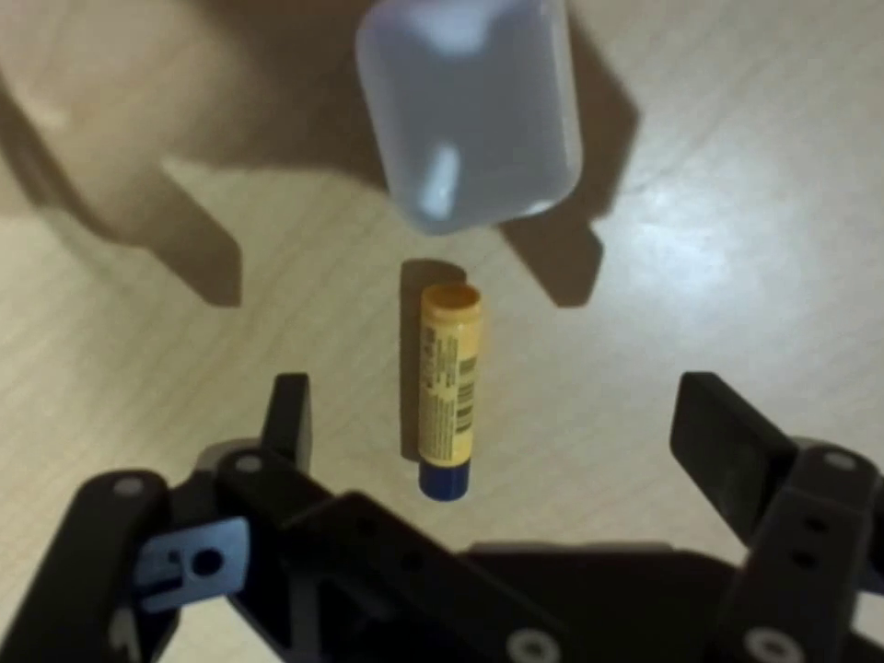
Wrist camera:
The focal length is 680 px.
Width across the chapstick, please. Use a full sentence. The chapstick is roughly 16 millimeters across.
